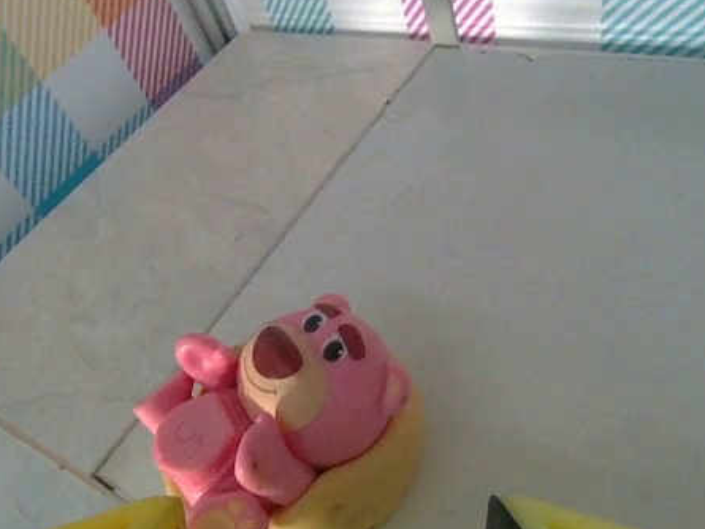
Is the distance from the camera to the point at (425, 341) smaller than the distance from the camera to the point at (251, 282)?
Yep.
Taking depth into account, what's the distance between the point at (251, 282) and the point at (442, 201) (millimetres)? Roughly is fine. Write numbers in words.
Sixty-four millimetres.
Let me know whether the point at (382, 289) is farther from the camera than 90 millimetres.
Yep.
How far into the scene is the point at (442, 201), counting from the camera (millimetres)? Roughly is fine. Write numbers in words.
One hundred ninety-three millimetres.
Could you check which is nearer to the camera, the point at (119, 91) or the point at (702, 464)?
The point at (702, 464).
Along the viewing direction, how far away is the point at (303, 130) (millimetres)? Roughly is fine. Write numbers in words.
Five hundred thirty-seven millimetres.
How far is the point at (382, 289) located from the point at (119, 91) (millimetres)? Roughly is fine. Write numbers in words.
Five hundred eighty millimetres.
